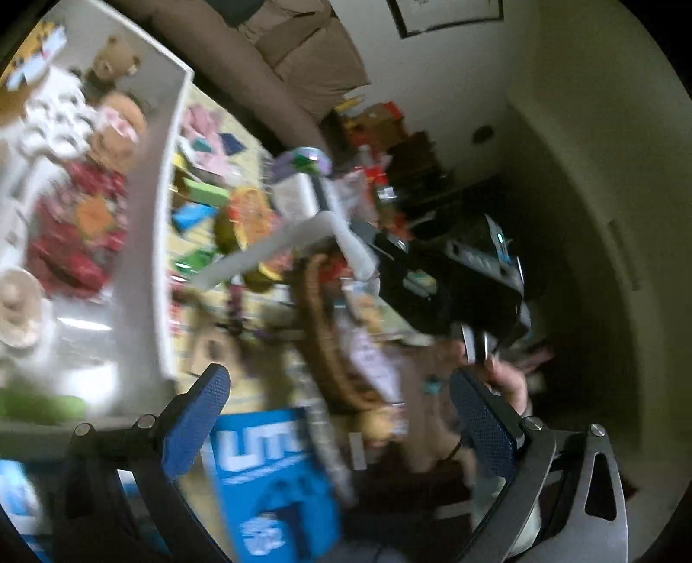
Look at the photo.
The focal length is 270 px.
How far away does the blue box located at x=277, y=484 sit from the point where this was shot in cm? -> 20.0
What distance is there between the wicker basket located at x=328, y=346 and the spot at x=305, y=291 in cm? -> 10.0
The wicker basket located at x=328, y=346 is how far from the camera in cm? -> 39.8
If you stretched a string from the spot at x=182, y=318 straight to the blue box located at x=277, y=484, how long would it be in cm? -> 19.9
